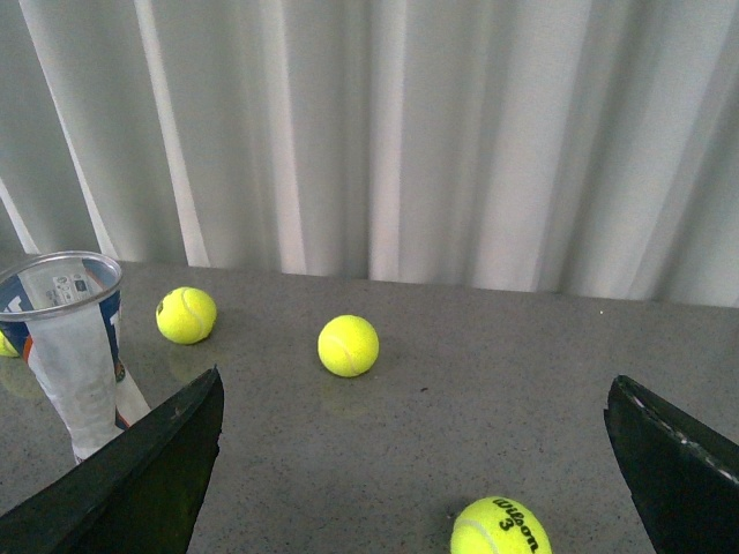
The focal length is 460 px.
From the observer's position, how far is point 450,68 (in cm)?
57.2

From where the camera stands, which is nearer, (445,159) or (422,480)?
(422,480)

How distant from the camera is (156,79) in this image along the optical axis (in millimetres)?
579

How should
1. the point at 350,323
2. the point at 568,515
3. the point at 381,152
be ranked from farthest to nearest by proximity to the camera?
the point at 381,152
the point at 350,323
the point at 568,515

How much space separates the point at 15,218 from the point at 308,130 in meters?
0.523

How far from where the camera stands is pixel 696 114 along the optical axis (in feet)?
1.796

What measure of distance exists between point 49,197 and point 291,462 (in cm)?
63.1

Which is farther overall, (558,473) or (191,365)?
(191,365)

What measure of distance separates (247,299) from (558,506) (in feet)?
1.540

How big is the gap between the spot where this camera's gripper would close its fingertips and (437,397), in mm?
417

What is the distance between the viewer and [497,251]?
689 mm

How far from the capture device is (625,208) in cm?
62.9

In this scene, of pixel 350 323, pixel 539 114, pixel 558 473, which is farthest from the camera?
pixel 539 114

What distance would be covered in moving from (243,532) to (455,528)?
6.62 inches

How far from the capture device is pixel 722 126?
0.570 m

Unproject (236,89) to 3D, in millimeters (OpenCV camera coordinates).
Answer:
(-185, -267, 631)

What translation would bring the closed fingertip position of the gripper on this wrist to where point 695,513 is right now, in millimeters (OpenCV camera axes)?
(46, 15, -25)

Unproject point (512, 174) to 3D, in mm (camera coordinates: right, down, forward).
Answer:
(193, -147, 624)

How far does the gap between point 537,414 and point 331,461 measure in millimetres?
220

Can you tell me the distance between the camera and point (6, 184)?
710mm

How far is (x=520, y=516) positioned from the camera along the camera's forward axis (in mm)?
317

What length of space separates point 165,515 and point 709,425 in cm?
56.4

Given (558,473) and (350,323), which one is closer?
(558,473)

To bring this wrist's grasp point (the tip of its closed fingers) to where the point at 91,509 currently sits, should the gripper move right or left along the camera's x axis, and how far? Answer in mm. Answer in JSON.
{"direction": "left", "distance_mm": 46}

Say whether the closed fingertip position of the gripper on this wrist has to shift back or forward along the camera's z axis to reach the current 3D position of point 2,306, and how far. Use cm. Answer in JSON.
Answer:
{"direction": "forward", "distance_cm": 17.2}

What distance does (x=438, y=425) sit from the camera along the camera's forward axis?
0.465 metres

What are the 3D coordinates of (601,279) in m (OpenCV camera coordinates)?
(0.348, -0.004, 0.690)
